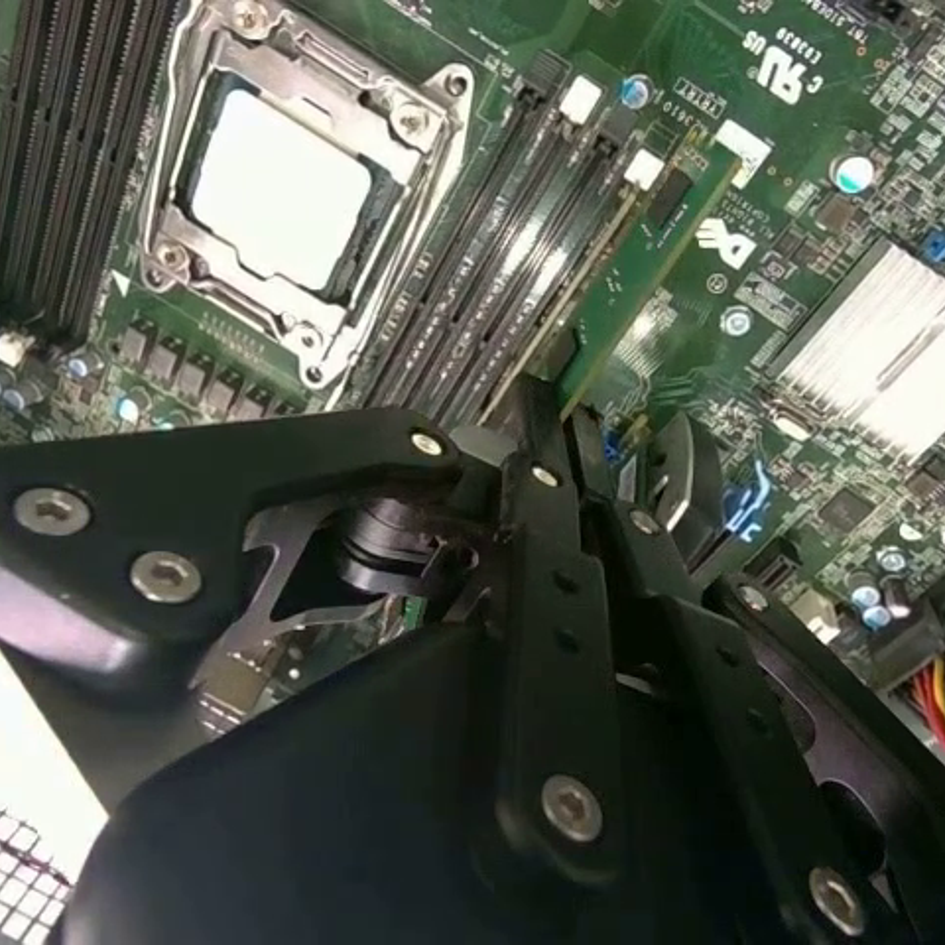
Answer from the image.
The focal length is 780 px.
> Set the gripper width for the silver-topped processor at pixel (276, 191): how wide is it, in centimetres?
Just about 4.5 centimetres.
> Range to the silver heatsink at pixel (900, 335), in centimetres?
It's roughly 18.8 centimetres from the lens.
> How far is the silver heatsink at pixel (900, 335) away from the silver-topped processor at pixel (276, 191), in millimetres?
163 millimetres or so.
